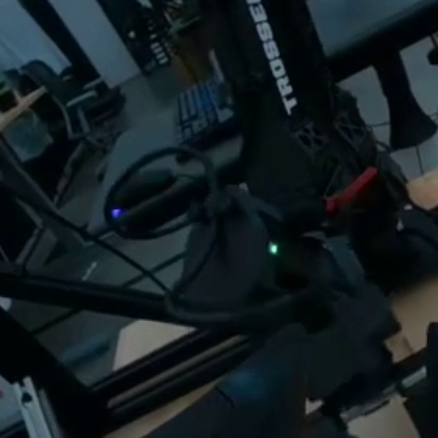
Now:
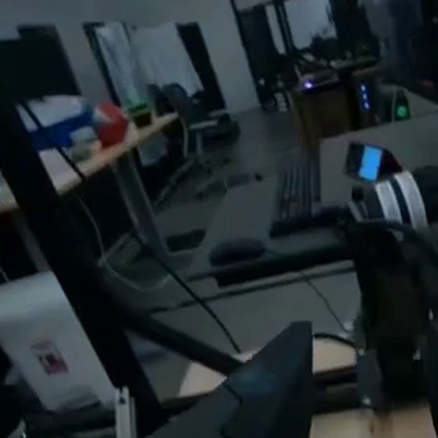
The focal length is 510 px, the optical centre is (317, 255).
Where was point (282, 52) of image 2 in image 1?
[146, 4]
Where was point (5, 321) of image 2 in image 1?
out of view
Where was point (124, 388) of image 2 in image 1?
[26, 381]
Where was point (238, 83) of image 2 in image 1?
[109, 53]
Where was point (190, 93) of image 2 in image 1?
[56, 69]
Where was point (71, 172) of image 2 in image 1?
out of view
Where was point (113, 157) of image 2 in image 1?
out of view
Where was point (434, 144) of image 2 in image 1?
[339, 11]
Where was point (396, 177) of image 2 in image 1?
moved
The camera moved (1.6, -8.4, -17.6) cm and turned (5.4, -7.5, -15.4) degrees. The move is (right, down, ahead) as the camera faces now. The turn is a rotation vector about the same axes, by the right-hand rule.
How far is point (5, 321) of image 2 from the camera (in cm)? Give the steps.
Match in image 1: out of view, so can't triangulate
Depth by eye ≈ 200.6 cm
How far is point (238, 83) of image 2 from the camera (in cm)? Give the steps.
Match in image 1: (109, 53)
Lens distortion: small
Corrected for the turn = (109, 53) rotated by (-5.4, 7.5, 15.4) degrees = (238, 77)
Disparity in y = 77 - 83 = -6 px, too small to triangulate
Depth by eye ≈ 546.5 cm
